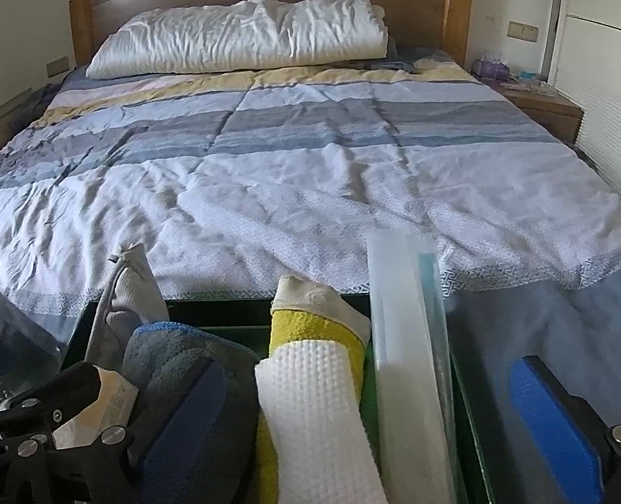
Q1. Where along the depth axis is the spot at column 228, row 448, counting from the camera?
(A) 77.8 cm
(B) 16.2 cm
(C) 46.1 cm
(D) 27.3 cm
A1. (B)

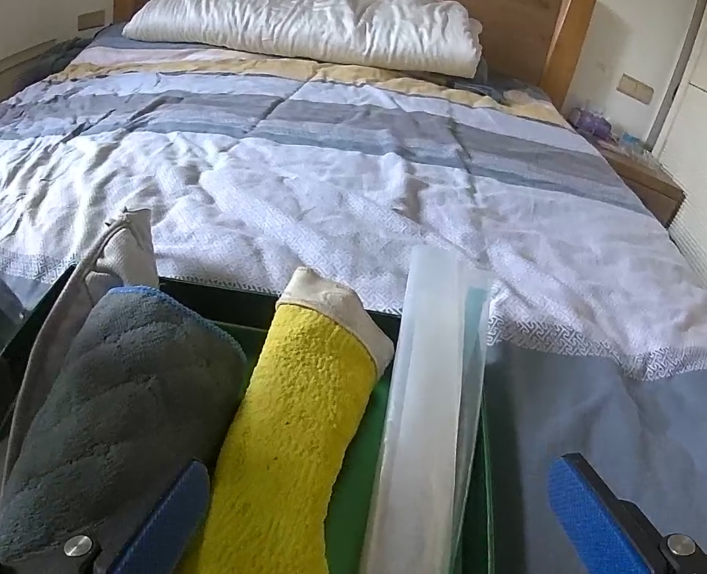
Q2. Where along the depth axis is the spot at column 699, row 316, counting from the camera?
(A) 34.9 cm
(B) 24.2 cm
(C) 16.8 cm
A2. (A)

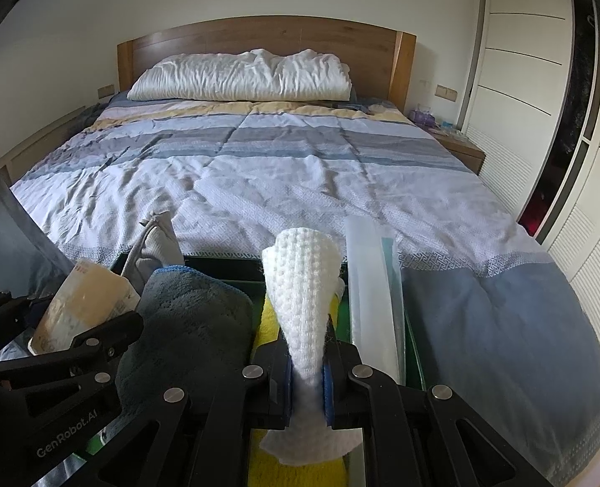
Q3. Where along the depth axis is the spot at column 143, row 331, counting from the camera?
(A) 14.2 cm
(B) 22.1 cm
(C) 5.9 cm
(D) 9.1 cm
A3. (A)

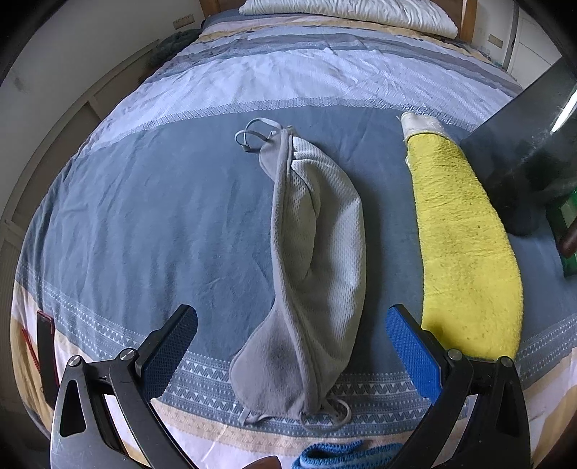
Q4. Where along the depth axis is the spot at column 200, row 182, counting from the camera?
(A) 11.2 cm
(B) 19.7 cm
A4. (B)

